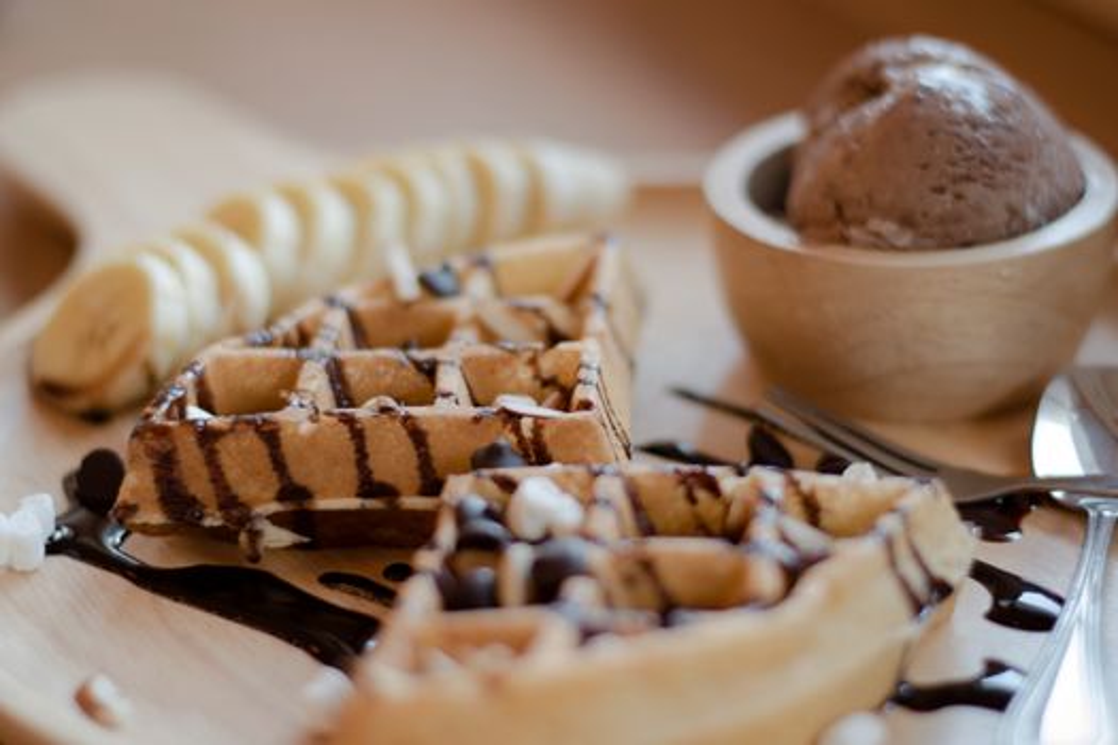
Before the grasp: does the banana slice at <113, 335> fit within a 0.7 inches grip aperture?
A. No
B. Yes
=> A
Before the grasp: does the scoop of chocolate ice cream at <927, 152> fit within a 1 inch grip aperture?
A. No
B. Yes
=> A
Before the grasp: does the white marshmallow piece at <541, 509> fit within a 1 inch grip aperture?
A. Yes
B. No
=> A
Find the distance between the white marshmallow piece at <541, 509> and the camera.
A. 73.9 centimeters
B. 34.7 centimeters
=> B
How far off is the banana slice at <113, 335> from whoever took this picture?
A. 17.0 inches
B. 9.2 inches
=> A
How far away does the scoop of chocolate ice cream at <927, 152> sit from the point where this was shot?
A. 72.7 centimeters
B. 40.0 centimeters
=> B
